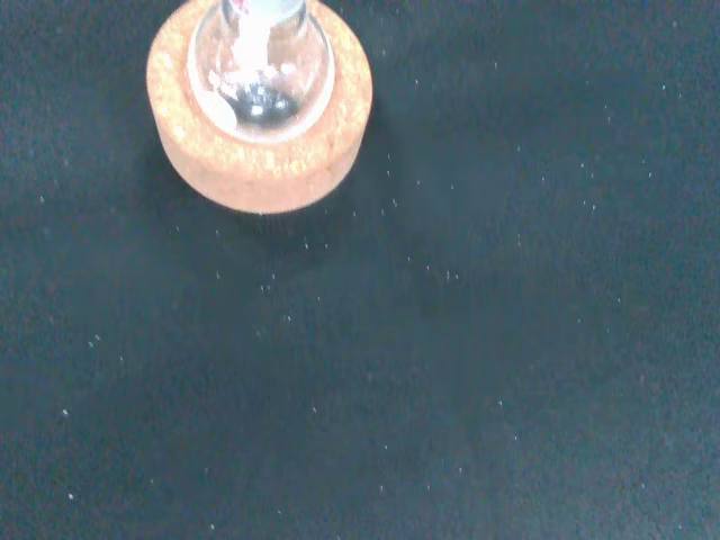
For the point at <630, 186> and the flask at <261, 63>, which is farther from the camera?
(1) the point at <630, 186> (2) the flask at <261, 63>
1
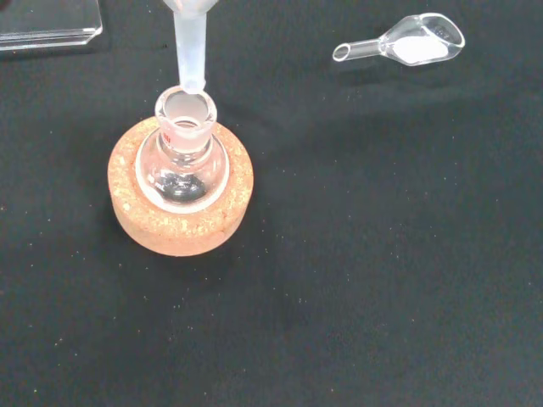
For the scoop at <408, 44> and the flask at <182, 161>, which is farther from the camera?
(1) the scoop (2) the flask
1
